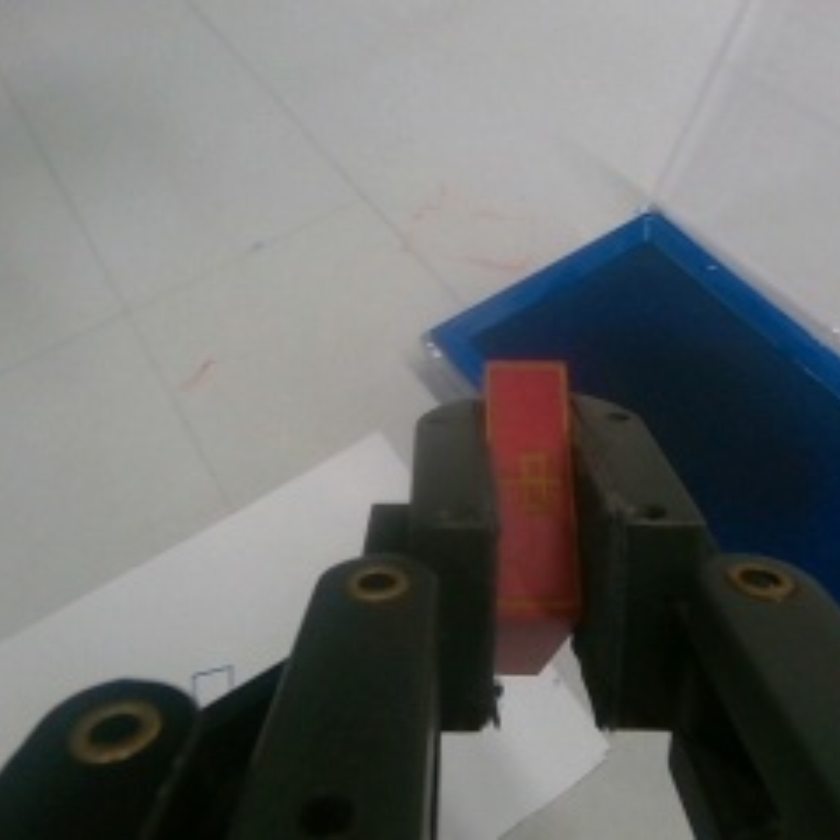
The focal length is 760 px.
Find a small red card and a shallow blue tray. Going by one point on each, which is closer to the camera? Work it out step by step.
Small red card: pixel (530, 481), depth ≈ 9.3 cm
Shallow blue tray: pixel (764, 421), depth ≈ 19.1 cm
Depths: 9.3 < 19.1
Closer: small red card
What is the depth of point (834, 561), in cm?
17.0
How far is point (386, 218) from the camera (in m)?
0.269
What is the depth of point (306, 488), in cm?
21.0
